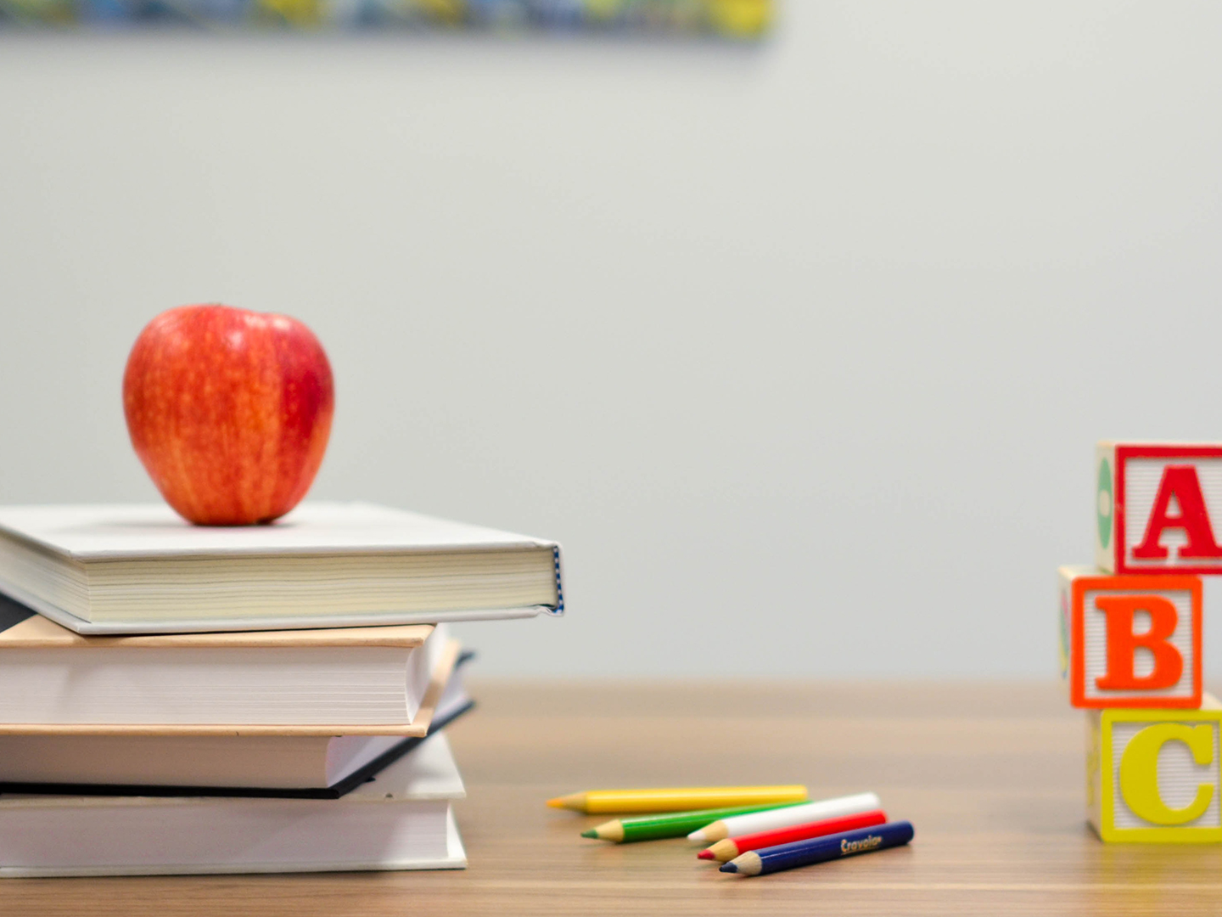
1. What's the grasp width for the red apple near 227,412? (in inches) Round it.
3in
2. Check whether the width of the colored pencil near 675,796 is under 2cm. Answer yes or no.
Yes
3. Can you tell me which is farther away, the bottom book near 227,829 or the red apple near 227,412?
The red apple
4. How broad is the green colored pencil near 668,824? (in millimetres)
7mm
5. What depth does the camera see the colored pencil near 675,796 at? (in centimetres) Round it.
56cm
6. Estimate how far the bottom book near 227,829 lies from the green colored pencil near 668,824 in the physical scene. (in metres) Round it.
0.14m
